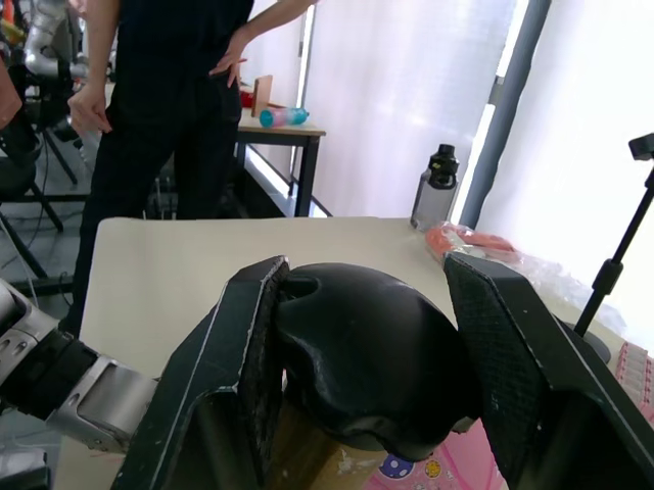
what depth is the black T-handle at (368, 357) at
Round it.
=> 7 cm
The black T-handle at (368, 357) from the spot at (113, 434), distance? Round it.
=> 31 cm
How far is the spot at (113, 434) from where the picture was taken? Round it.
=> 30 cm
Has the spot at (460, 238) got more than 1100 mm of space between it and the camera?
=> Nope
